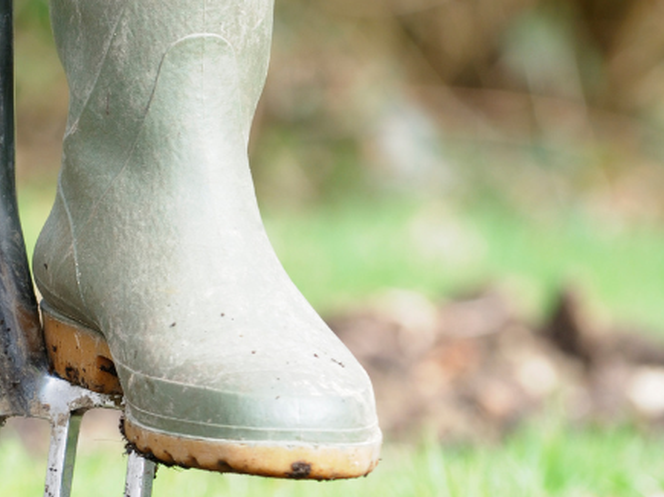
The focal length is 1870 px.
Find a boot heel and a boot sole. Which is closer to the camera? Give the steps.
Boot heel: pixel (80, 354), depth ≈ 115.6 cm
Boot sole: pixel (188, 450), depth ≈ 105.0 cm
Comparison: 105.0 < 115.6
Answer: boot sole
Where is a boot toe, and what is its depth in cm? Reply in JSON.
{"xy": [257, 420], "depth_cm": 103.4}
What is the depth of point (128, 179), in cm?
112.0
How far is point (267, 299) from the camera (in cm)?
109.6
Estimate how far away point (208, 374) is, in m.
1.053
